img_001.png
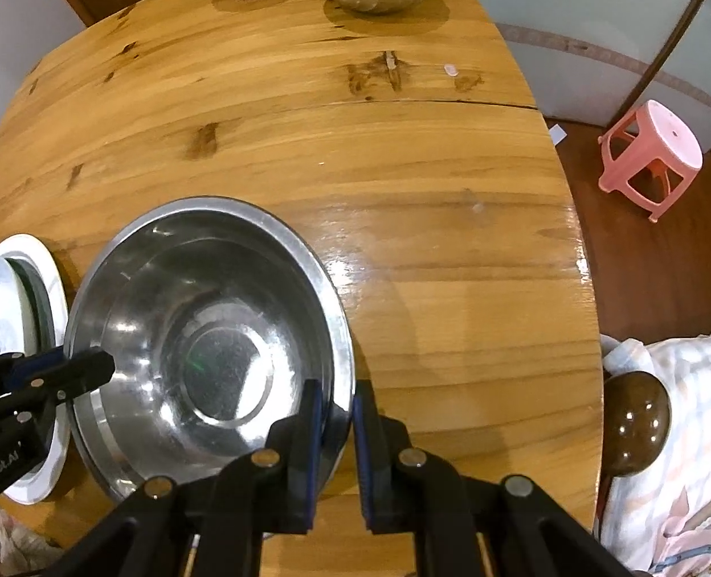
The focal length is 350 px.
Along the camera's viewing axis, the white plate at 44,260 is 176 mm out.
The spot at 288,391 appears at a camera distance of 157 mm.
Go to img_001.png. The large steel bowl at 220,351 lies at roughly 168 mm from the camera.
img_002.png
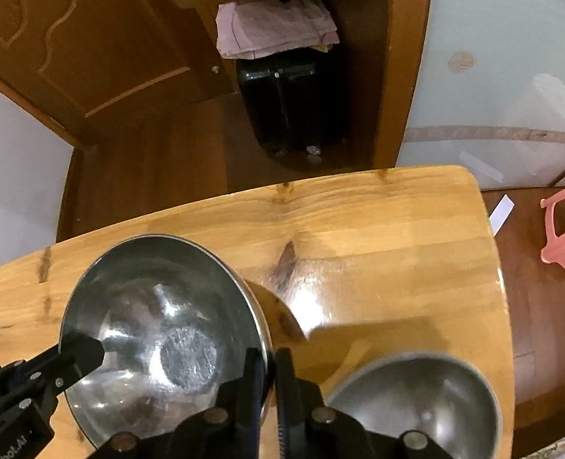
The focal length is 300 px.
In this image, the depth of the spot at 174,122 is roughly 1182 mm.
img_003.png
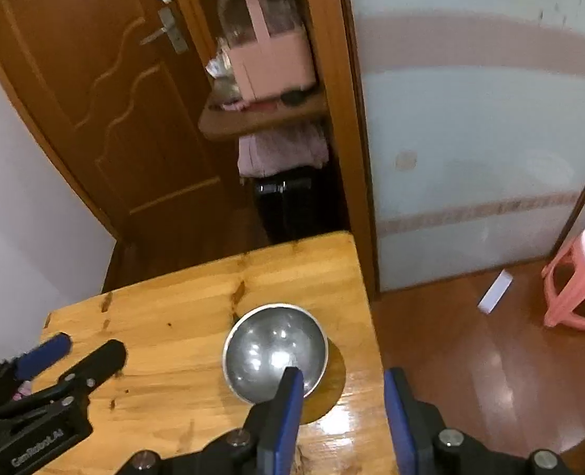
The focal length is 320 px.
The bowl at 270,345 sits 326 mm from the camera.
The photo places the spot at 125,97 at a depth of 1078 mm.
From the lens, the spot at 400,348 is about 957 mm away.
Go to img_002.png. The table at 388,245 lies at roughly 200 mm from the camera.
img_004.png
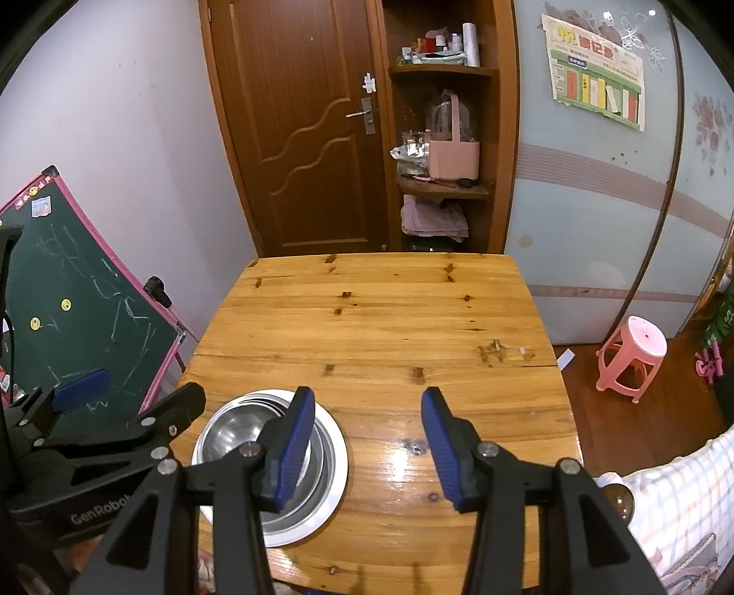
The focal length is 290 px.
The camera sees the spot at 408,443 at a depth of 329 mm.
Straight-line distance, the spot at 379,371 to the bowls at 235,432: 228 mm.
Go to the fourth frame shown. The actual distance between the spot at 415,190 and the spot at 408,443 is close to 774 mm.
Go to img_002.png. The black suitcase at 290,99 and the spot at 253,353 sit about 719 mm from each other.
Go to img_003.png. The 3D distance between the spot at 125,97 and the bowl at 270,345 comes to 1213 mm.
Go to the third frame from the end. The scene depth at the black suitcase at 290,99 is 713 mm.
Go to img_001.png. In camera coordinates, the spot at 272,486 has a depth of 73 mm.
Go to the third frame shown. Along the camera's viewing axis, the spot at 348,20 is 432 mm out.
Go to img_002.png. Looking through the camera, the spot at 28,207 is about 884 mm away.
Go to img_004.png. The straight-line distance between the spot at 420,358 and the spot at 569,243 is 815 mm.
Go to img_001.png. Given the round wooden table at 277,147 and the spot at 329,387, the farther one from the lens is the round wooden table at 277,147.
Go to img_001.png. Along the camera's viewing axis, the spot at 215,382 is 165 mm out.
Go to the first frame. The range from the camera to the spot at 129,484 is 120 mm.
